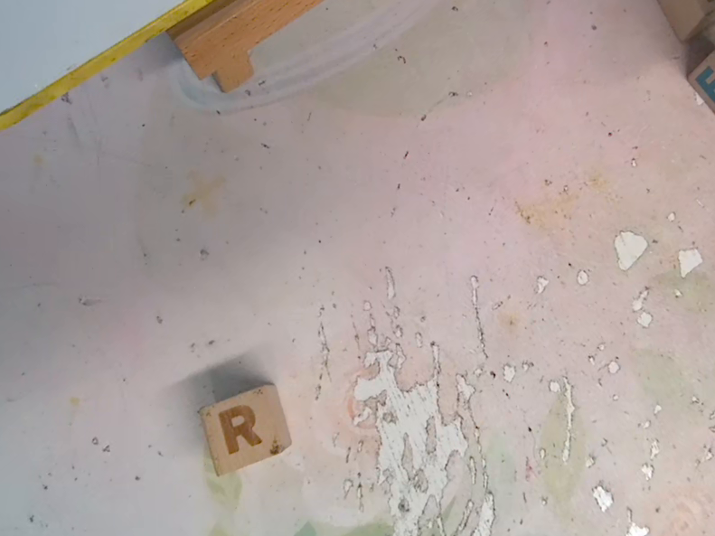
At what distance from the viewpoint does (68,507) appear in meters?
0.319

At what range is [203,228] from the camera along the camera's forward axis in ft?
1.086

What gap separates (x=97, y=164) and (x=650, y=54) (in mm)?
306

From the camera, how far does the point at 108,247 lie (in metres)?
0.333

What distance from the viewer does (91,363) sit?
32.7cm

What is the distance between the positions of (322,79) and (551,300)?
167 mm

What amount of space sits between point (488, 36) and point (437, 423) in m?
0.201

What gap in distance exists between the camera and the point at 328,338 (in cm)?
32.0

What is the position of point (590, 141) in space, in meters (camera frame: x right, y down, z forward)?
(0.132, -0.066, 0.323)

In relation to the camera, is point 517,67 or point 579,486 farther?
point 517,67

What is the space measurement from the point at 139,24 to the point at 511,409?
0.794ft

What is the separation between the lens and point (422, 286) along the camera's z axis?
0.320 meters

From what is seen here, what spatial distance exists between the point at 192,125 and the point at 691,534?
1.080 ft

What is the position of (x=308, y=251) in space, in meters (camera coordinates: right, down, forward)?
(-0.022, -0.008, 0.326)

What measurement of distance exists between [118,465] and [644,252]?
285mm

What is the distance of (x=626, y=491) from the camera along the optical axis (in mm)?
299

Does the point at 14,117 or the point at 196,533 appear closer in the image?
the point at 14,117

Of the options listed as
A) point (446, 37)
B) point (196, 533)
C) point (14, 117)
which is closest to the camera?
point (14, 117)

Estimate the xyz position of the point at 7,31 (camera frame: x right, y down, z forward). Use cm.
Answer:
(-13.1, -8.7, 26.5)

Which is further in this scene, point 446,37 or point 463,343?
point 446,37

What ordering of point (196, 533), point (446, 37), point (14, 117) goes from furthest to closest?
point (446, 37), point (196, 533), point (14, 117)

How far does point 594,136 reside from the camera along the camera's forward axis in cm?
32.3

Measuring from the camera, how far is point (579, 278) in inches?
12.36
